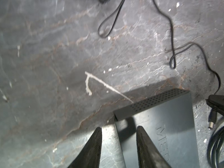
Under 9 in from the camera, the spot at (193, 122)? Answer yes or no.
yes

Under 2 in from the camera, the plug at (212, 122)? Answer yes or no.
no

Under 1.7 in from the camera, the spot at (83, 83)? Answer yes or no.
no

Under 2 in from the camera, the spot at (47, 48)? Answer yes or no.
no

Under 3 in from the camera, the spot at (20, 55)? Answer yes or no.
no

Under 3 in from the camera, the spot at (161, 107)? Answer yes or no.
no

